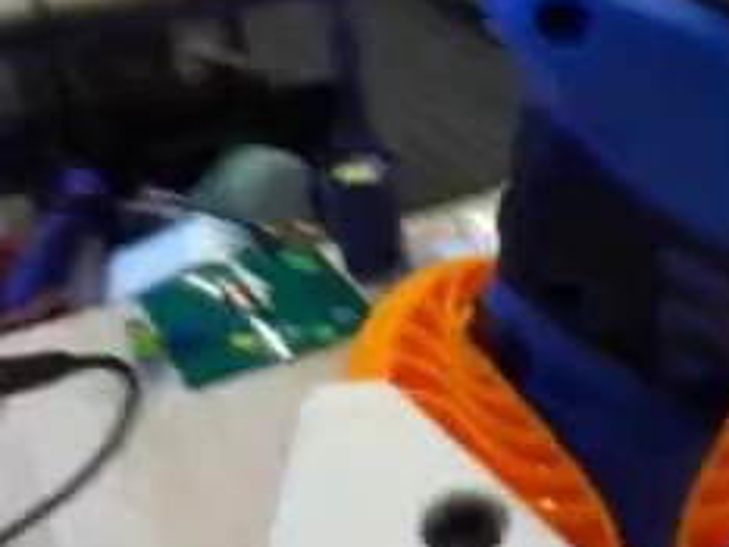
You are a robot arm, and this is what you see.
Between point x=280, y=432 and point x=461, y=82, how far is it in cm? 303.7 centimeters
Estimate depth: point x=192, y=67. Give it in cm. 287.3 centimeters
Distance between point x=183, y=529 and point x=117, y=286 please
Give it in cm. 33.4 centimeters
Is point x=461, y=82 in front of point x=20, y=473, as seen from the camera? no
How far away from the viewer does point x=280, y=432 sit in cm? 87.6 centimeters
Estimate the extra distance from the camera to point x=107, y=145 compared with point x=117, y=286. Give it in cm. 153.9 centimeters
